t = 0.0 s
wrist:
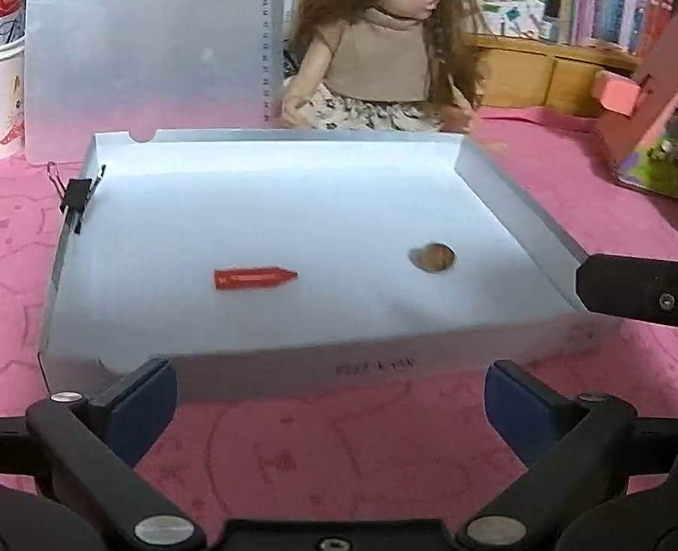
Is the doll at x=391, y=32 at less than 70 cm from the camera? Yes.
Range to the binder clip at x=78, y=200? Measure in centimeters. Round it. About 31 cm.
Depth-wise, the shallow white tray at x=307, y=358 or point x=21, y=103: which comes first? The shallow white tray at x=307, y=358.
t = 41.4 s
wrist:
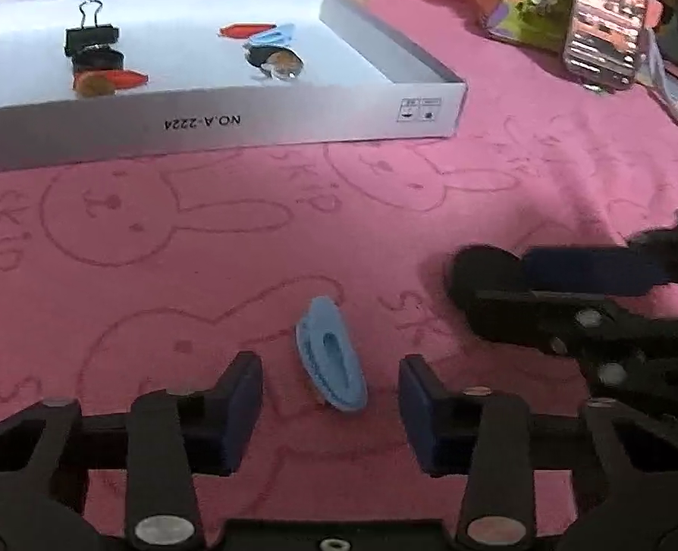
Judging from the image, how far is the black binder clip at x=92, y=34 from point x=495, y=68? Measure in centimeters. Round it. About 33 cm.
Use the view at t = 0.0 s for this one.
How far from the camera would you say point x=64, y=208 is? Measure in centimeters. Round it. About 30 cm.
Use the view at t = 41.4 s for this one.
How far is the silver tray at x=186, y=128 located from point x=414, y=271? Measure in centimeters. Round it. About 13 cm.
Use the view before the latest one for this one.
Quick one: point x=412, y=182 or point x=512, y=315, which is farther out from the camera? Point x=412, y=182.
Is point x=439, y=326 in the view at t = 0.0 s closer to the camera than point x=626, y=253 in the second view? No.
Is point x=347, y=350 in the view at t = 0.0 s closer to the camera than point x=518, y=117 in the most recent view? Yes.
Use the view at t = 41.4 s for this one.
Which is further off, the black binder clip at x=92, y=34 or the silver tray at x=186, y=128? The black binder clip.
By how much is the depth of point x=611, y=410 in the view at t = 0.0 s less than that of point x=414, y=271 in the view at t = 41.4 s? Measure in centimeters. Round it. 14 cm.
